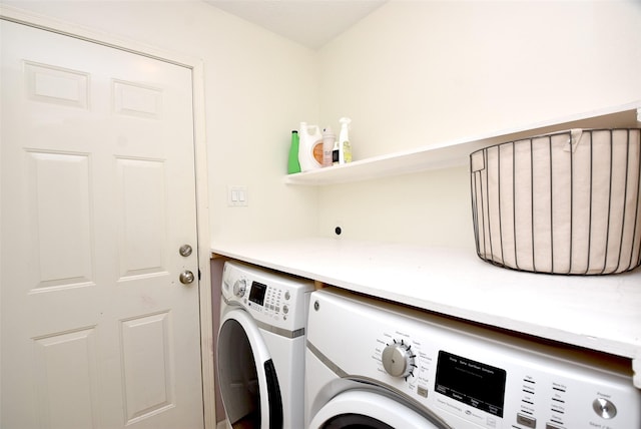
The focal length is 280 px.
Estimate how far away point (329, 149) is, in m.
1.769
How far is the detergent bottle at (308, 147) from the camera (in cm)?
182.9
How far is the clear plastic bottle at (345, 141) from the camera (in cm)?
168.0
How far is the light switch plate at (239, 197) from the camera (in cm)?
176.6
